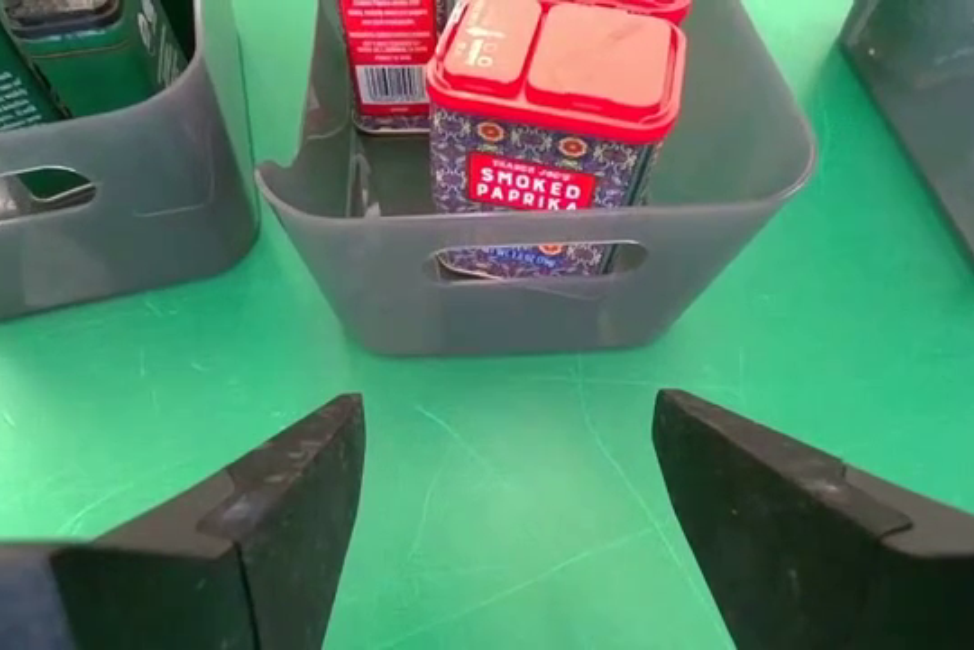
If the two vertical halves of the frame changed places, would the part of the dark green spice tin at pixel [100, 44] be found to the right of the centre line? -> Yes.
Which side should I shove the dark green spice tin at pixel [100, 44] from, left or right, so it slides out of the frame across the closer side edge? -> Right.
